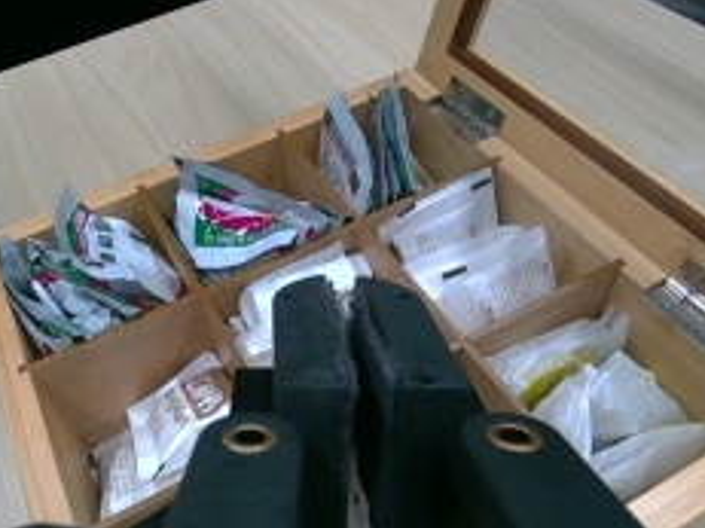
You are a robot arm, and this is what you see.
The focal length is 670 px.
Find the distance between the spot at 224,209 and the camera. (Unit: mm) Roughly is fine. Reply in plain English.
It's roughly 285 mm from the lens.
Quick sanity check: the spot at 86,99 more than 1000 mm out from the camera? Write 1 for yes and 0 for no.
0
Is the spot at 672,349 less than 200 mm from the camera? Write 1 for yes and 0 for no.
0
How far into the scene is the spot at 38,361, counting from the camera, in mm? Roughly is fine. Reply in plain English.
About 228 mm.
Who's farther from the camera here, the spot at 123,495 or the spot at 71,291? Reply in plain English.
Farther: the spot at 71,291
